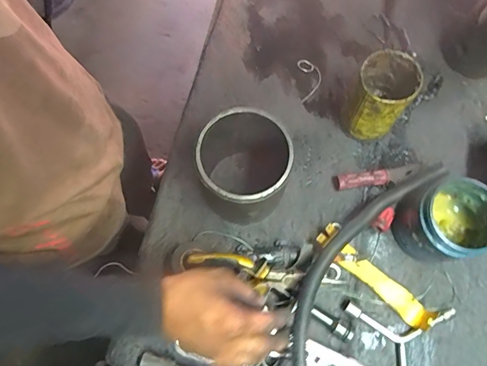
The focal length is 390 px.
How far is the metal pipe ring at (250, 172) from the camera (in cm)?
47.8
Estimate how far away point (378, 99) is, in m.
0.484
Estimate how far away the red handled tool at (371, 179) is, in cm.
53.2
